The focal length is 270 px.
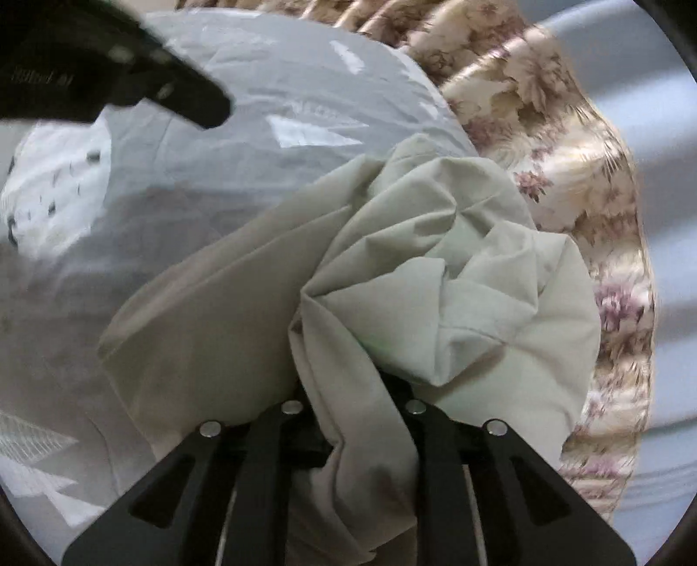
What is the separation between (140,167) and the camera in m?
0.11

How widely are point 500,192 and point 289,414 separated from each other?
0.585 ft

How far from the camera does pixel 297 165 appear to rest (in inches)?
6.53

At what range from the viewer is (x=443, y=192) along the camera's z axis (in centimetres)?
14.0

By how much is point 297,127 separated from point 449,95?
37.2 centimetres

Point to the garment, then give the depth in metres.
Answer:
(436, 270), 0.101 metres

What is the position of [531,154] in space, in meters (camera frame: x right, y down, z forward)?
(0.307, -0.223, 0.336)

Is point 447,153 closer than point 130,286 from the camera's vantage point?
No

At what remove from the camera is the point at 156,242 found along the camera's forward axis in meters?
0.11

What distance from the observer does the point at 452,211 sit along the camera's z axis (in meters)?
0.14

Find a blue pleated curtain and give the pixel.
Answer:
(671, 174)

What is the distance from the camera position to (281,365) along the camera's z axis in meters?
0.10

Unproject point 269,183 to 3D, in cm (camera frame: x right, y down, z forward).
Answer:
(-4.9, -6.3, 15.1)

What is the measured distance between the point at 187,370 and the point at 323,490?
0.190ft

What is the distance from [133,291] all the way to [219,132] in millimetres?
111

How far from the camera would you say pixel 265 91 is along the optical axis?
16.3 cm

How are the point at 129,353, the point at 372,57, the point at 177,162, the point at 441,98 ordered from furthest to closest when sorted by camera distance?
the point at 441,98, the point at 372,57, the point at 177,162, the point at 129,353

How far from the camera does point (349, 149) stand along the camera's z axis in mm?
197

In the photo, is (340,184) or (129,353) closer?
(129,353)
